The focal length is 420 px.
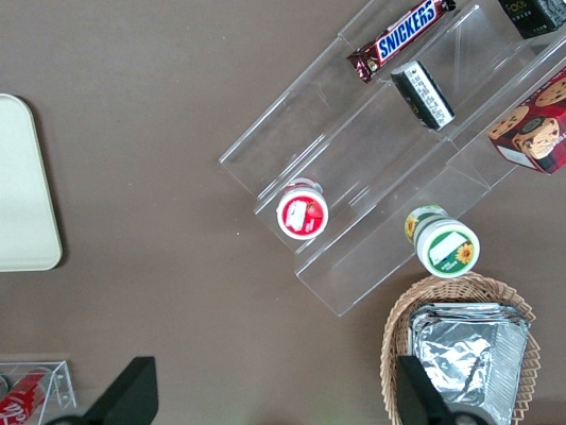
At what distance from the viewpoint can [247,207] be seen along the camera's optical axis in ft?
1.965

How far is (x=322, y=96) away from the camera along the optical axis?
551 mm

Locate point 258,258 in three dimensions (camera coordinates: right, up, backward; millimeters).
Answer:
(-35, -67, -618)

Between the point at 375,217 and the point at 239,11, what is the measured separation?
1.005 feet

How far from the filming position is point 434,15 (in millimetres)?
458

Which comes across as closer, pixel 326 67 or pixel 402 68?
pixel 402 68

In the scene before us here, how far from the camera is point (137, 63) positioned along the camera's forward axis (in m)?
0.552

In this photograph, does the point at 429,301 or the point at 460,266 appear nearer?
the point at 460,266

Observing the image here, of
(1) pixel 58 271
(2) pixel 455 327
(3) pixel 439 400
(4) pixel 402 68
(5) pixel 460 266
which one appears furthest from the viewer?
(1) pixel 58 271

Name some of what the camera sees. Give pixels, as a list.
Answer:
- tray (1, 186)

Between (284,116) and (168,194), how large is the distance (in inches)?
7.71

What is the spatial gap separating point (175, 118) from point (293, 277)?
0.277m

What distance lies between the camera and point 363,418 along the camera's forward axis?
0.684m

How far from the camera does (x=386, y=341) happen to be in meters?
0.583

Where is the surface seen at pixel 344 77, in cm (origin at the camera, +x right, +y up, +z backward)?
(8.0, 17.6, -54.3)

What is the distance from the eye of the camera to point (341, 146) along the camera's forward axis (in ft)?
1.870

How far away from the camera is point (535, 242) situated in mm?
587

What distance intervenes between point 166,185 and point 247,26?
0.237 m
